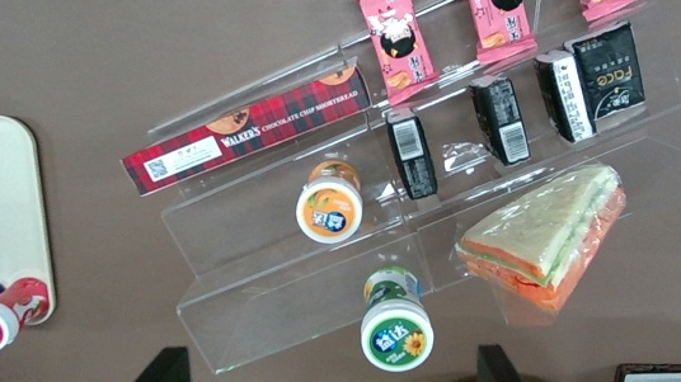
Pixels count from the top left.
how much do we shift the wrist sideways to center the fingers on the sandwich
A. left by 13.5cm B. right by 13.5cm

B.

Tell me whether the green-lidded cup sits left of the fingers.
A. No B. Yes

A.

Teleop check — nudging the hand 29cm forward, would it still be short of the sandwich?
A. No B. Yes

A.

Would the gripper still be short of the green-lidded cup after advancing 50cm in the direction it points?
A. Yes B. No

B.

